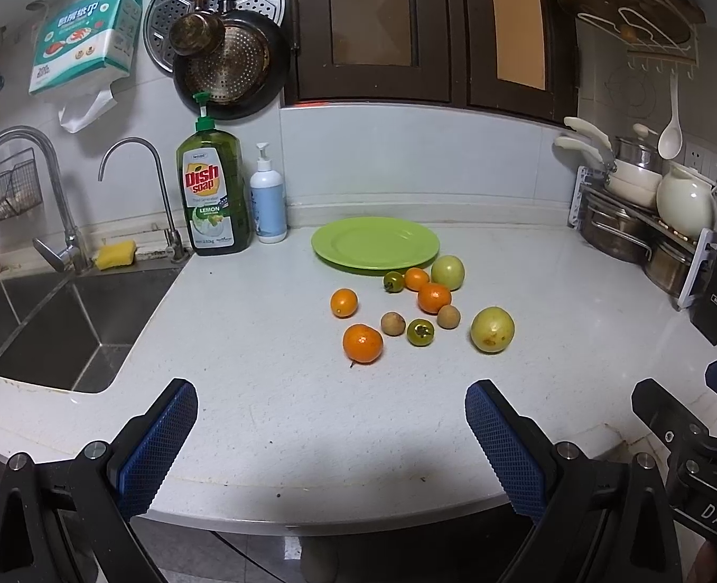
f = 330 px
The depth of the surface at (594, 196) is 596 mm.
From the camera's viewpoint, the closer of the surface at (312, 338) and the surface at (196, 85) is the surface at (312, 338).
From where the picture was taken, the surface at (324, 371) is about 323 mm away.
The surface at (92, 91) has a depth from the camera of 381 mm.
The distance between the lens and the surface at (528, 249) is 594 mm.
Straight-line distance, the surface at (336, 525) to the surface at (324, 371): 160 mm.
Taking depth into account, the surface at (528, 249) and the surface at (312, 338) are 481 mm apart.
